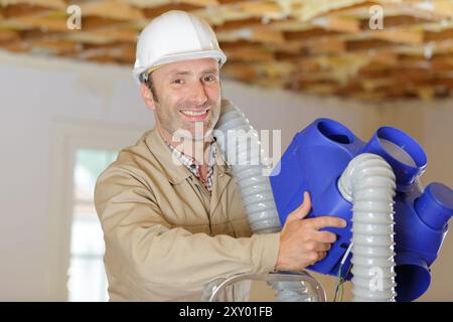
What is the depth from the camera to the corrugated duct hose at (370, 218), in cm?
232.6
